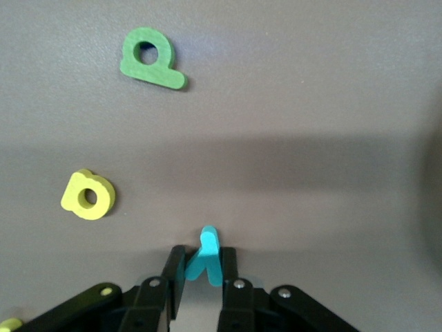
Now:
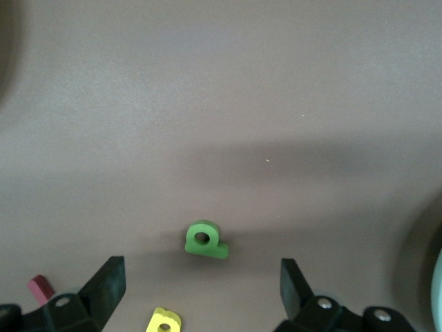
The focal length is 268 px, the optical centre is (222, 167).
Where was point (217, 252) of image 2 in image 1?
[168, 77]
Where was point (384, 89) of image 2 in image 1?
out of view
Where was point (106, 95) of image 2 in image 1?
out of view
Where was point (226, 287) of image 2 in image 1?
[182, 144]
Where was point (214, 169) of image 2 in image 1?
out of view
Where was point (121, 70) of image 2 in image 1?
out of view
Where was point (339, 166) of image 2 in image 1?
out of view
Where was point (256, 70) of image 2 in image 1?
out of view
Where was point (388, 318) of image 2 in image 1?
on the gripper
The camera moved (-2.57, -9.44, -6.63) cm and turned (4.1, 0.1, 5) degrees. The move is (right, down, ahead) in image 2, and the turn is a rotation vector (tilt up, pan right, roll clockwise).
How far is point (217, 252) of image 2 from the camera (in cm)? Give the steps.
Same point in image 1: (168, 77)
Lens distortion: small
Corrected for the turn = (168, 77) rotated by (-4.1, -0.1, -5) degrees = (162, 103)
Shift in y = 103 − 252 = -149 px
Pixels from centre = 103 − 167 = -64 px
Depth = (focal length × move down − pixels from centre × move ahead) / shift = (268 × (-9.44) − (-64) × (-6.63)) / (-149) = (-2529.92 − 424.32) / (-149) = -2954.24 / (-149) = 19.8 cm
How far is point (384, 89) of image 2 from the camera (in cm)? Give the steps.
Same point in image 1: out of view, so can't triangulate
Depth by eye ≈ 18.5 cm
